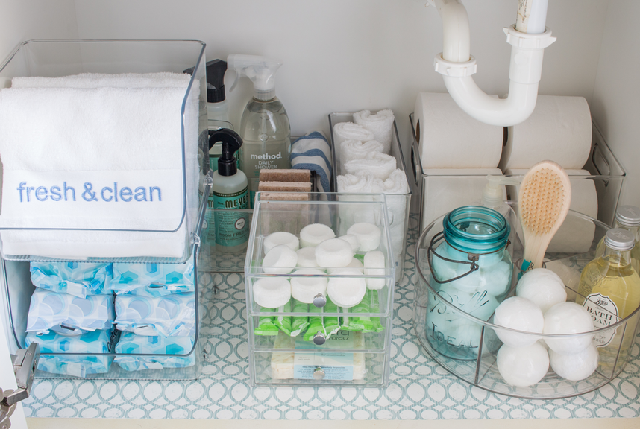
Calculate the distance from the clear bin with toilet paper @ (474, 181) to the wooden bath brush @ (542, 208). 0.129 m
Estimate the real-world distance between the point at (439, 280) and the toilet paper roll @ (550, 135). 0.273 m
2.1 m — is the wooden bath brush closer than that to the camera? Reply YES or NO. YES
